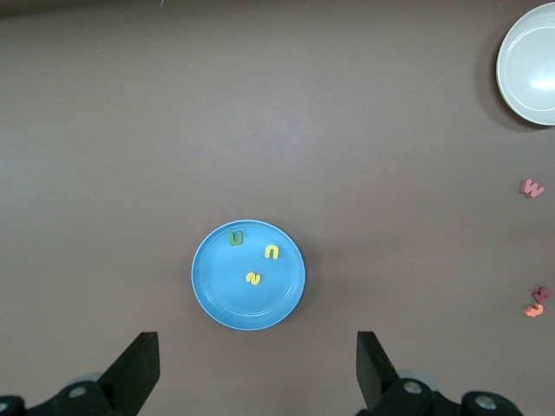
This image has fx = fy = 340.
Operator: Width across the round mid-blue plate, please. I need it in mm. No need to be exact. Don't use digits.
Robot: One hundred ninety-six millimetres.
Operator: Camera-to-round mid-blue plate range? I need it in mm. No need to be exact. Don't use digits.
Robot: Six hundred one millimetres.
